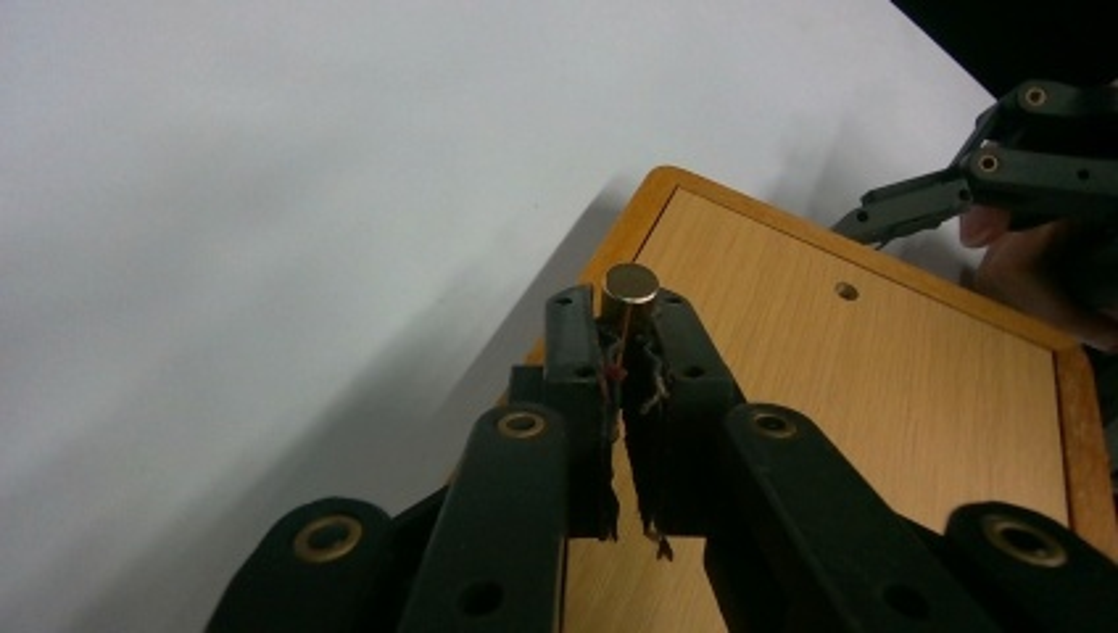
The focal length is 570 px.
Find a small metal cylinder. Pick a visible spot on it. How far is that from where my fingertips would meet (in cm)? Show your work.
Where the fingertips would meet: at (607, 354), depth ≈ 11.4 cm
Small metal cylinder: at (631, 280), depth ≈ 8.8 cm
Forward = object depth − fingertip depth = 8.8 − 11.4 = -2.6 cm
Right of the fingertips ≈ 0.1 cm
Down from the fingertips ≈ -1.3 cm
Distance = √(forward² + right² + down²) = √((-2.6)² + 0.1² + (-1.3)²) = 2.9 cm
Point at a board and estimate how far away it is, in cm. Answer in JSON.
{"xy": [855, 396], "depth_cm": 11.6}
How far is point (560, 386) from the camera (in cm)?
7.3
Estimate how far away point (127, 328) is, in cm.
10.5
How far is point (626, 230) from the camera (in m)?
0.142
